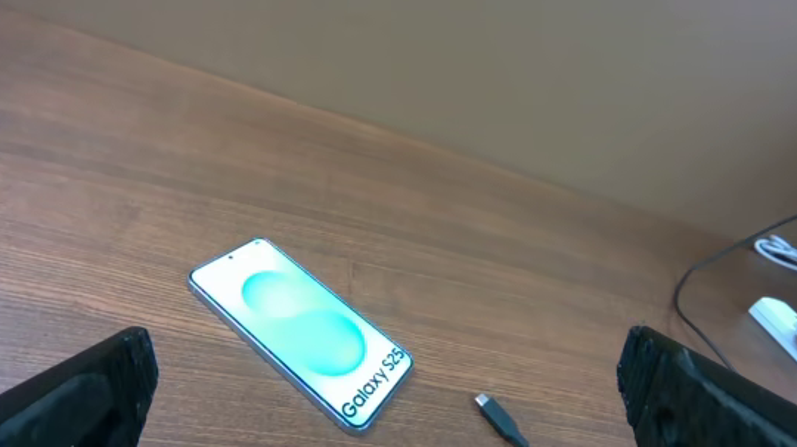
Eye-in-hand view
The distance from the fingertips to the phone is 22.2 cm.
